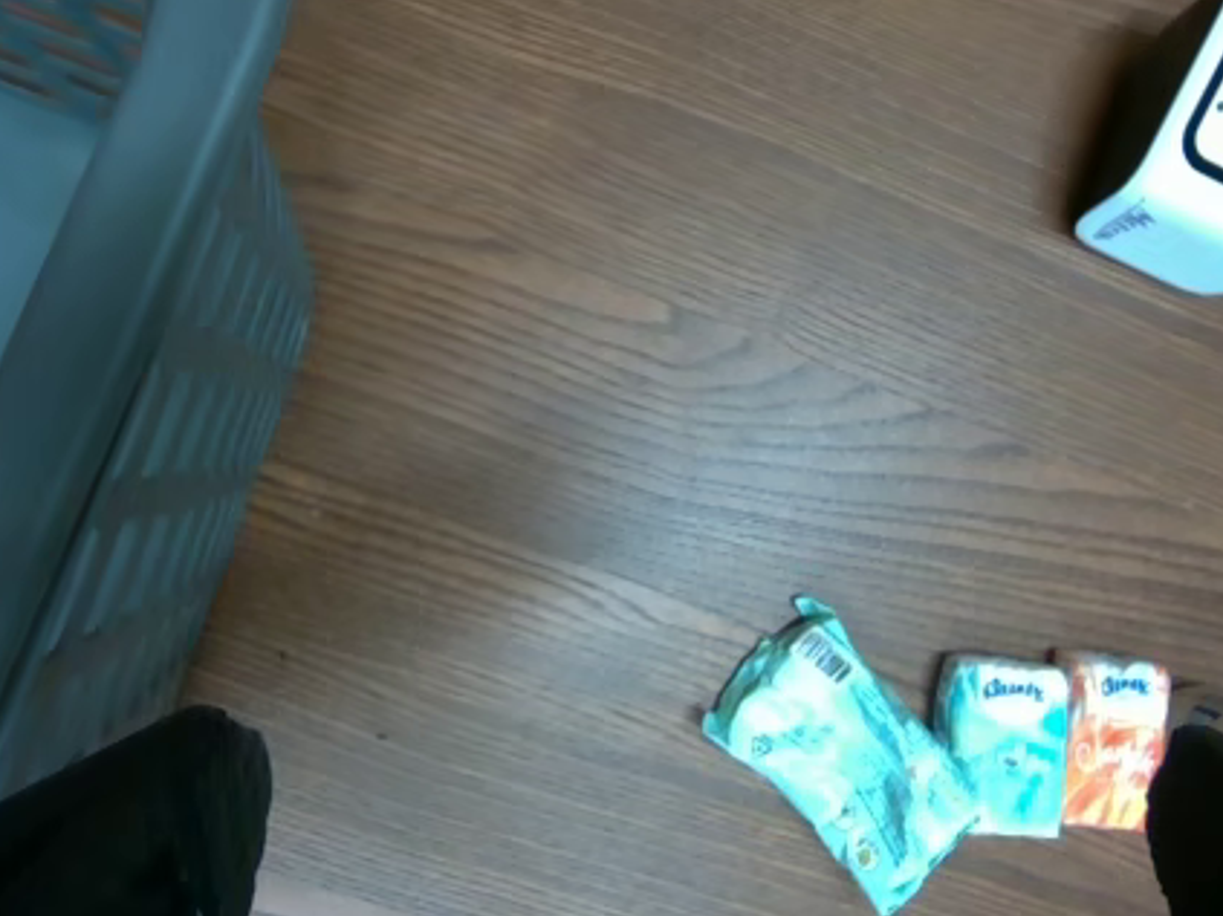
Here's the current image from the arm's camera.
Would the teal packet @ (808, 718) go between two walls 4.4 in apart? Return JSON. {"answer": true}
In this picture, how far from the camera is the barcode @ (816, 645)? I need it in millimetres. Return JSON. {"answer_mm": 410}
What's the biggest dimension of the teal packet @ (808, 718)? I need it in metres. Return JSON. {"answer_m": 0.117}
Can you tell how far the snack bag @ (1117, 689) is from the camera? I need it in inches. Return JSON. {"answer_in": 16.9}
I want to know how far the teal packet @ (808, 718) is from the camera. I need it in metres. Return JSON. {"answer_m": 0.407}
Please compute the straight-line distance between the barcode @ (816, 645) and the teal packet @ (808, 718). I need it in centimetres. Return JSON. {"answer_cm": 3.1}
